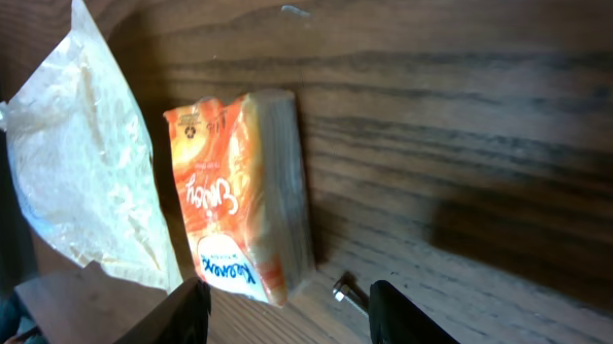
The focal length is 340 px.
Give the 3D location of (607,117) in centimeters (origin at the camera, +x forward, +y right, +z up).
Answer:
(7.7, 6.8, 1.2)

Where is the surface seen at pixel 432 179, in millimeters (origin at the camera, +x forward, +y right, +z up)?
(103, 38, -2)

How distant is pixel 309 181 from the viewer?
0.428 feet

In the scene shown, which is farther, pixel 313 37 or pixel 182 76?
pixel 182 76

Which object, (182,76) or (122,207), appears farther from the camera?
(122,207)

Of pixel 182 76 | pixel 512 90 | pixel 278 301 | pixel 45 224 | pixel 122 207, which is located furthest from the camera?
pixel 45 224

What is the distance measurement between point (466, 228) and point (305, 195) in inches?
2.22

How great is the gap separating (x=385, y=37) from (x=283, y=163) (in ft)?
0.169

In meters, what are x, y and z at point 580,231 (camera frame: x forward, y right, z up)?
(0.084, 0.068, -0.015)

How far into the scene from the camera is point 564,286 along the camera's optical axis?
0.088 metres

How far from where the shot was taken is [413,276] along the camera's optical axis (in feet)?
0.372

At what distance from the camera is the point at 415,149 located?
104 mm

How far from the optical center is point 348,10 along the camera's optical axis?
10.6 centimetres

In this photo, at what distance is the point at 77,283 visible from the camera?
13.94 inches

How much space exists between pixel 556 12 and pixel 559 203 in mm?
45

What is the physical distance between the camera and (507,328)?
9.9 centimetres

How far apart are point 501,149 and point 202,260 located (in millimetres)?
112

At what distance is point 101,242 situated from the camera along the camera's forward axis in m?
0.215

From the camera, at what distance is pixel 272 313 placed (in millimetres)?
163

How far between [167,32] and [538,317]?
0.610 feet

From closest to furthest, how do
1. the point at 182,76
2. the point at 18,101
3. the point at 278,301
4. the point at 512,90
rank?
the point at 512,90, the point at 278,301, the point at 182,76, the point at 18,101

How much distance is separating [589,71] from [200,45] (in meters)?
0.139
